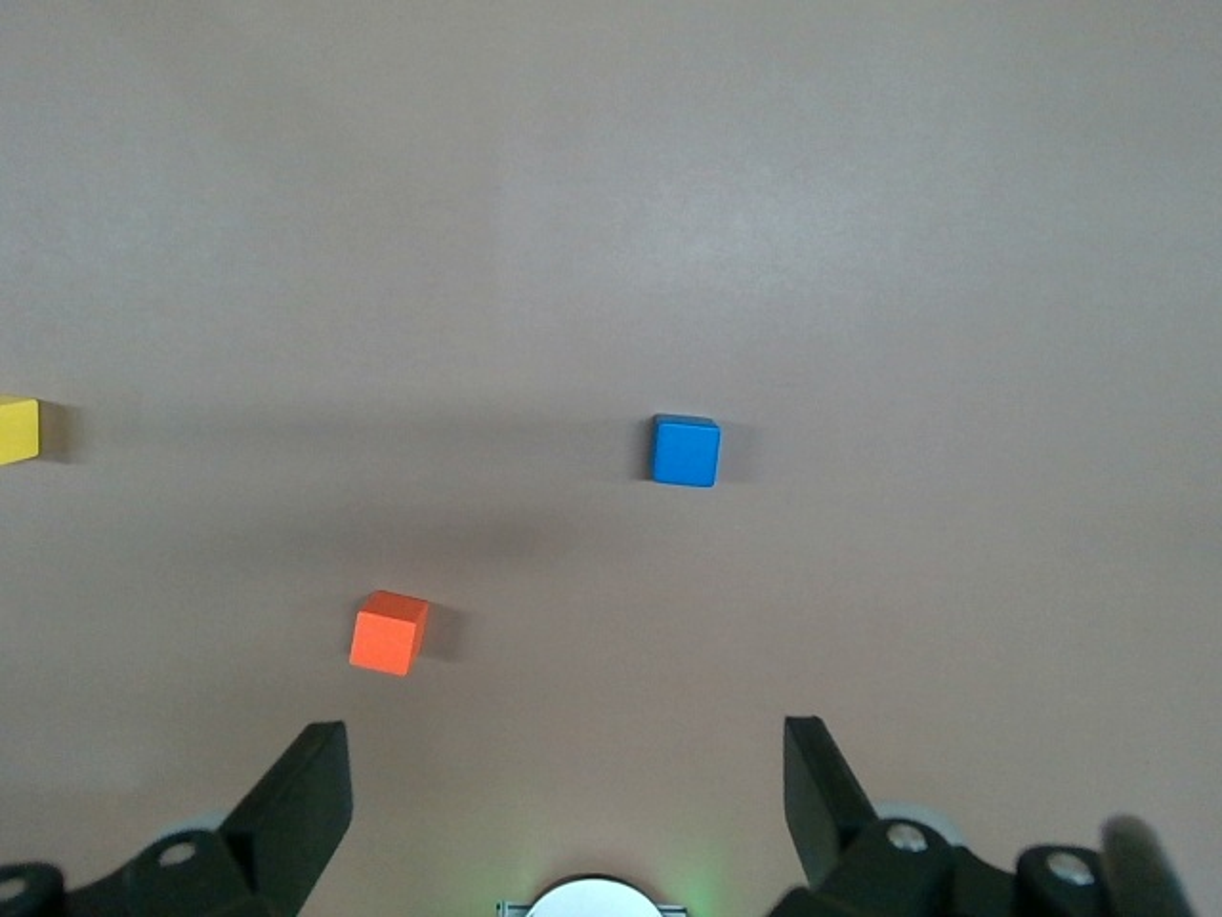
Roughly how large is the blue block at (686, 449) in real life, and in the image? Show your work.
Real size ~ 5.3 cm
Opposite edges: (683, 483), (689, 417)
Apparent size = sqrt((689 - 683)**2 + (483 - 417)**2) = 66 px
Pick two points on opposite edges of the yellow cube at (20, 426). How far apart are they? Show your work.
Real size ~ 5.1 cm
Opposite edges: (20, 398), (20, 459)
Apparent size = 459 - 398 = 61 px
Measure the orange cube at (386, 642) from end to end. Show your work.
Real size ~ 6.6 cm
Opposite edges: (380, 671), (397, 595)
Apparent size = sqrt((397 - 380)**2 + (671 - 595)**2) = 78 px
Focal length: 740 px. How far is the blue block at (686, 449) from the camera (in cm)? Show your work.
Distance from the camera = focal length * real size / apparent size = 740 * 5.3 / 66 = 59.4 cm
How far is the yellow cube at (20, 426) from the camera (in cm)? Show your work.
Distance from the camera = focal length * real size / apparent size = 740 * 5.1 / 61 = 61.9 cm
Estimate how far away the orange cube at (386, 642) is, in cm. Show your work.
Distance from the camera = focal length * real size / apparent size = 740 * 6.6 / 78 = 62.6 cm
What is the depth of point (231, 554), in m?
0.653
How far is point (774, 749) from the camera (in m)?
0.694
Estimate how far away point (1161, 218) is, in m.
0.598
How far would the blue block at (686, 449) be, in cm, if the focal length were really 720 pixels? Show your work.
Distance from the camera = focal length * real size / apparent size = 720 * 5.3 / 66 = 57.8 cm
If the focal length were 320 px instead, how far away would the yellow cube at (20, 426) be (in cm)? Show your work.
Distance from the camera = focal length * real size / apparent size = 320 * 5.1 / 61 = 26.8 cm
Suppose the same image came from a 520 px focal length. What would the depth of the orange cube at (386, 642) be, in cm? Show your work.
Distance from the camera = focal length * real size / apparent size = 520 * 6.6 / 78 = 44.0 cm
